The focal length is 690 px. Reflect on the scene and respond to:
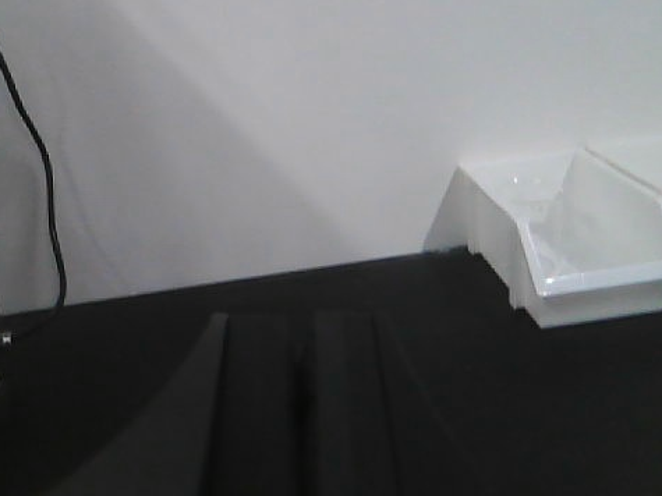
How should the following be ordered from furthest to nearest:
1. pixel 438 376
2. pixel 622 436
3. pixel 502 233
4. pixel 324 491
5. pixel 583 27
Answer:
pixel 583 27 → pixel 502 233 → pixel 438 376 → pixel 622 436 → pixel 324 491

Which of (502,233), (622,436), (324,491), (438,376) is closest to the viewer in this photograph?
(324,491)

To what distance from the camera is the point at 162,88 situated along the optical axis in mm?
760

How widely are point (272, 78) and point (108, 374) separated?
14.36 inches

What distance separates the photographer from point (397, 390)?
0.093 m

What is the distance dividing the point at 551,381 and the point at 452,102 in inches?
13.44

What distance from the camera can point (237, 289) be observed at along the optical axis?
850 millimetres

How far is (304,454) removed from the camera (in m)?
0.082

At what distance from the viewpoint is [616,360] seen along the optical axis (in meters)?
0.655

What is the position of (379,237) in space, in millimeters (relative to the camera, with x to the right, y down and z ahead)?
(62, -14, 875)

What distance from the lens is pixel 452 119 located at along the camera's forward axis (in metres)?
0.821

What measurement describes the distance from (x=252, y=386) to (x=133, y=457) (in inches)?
0.76

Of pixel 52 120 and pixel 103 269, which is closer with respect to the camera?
pixel 52 120

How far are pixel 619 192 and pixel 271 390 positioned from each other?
0.736m

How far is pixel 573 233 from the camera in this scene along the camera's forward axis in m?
0.829

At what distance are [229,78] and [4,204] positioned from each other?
301 millimetres

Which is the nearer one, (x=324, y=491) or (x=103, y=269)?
(x=324, y=491)

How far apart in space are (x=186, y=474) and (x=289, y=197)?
767 millimetres

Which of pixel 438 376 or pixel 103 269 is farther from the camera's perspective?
pixel 103 269

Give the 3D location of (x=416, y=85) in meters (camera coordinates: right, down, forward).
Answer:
(0.099, -0.190, 0.797)

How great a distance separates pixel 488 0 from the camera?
0.766 m

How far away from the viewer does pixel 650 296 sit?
701 millimetres

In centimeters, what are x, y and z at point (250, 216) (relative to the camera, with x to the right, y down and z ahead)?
(-9.9, -3.8, 83.9)
